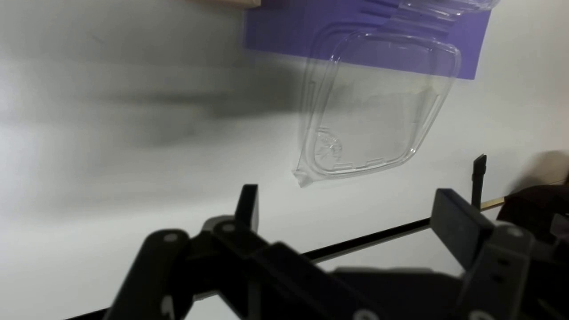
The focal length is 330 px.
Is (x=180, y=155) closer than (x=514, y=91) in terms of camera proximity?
Yes

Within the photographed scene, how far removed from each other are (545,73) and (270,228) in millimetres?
536

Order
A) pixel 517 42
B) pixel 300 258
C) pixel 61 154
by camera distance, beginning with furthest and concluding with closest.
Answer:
pixel 517 42 > pixel 61 154 > pixel 300 258

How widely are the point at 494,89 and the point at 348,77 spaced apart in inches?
11.14

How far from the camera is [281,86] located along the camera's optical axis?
0.889 ft

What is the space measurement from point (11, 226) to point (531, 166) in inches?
30.34

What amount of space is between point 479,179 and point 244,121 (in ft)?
1.42

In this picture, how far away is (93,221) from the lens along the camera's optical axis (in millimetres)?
223

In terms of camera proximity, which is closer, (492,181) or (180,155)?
(180,155)

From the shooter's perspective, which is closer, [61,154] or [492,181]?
[61,154]

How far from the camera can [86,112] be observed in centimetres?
20.1

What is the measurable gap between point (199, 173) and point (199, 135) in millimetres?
30

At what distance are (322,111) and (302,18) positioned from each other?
0.08 meters

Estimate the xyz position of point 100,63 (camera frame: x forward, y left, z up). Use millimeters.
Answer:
(197, 112, 59)

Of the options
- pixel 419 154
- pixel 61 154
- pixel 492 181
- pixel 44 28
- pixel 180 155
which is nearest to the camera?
pixel 44 28

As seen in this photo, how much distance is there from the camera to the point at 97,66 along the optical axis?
0.646ft

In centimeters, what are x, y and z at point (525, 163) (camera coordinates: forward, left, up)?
(60.8, -44.7, -0.4)

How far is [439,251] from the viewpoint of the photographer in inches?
20.74

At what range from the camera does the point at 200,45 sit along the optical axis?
8.88 inches

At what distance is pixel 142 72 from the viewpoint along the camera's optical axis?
0.692 ft

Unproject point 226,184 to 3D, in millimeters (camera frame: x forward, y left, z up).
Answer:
(271, 49, -19)

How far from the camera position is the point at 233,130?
25.9 cm

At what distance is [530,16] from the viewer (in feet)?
1.49
